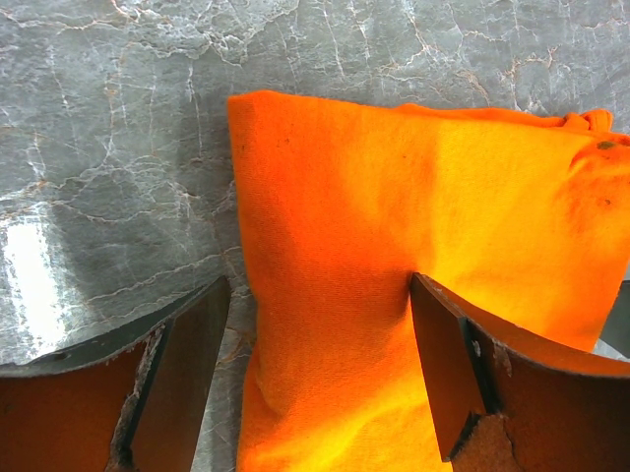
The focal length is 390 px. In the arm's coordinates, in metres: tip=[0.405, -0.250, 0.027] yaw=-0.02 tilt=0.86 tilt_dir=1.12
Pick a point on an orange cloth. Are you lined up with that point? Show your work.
Orange cloth: pixel (504, 204)
Spot straight below the gripper: (316, 285)
Gap right in the image ≈ 0.083 m
Gap up in the image ≈ 0.031 m
Image right, in the arm's axes = (cos(yaw), sin(yaw)) = (cos(-0.02), sin(-0.02)) = (1.000, -0.020)
Image up, in the arm's axes = (-sin(yaw), cos(yaw)) = (0.020, 1.000)
Move = gap right × image right + gap up × image up = 0.083 × (1.000, -0.020) + 0.031 × (0.020, 1.000) = (0.084, 0.029) m
Target = tip + move = (0.405, -0.250) + (0.084, 0.029) = (0.489, -0.221) m
Distance to move = √(0.084² + 0.029²) = 0.089 m
Lined up (within 0.02 m)? 0.089 ≥ 0.02, so no
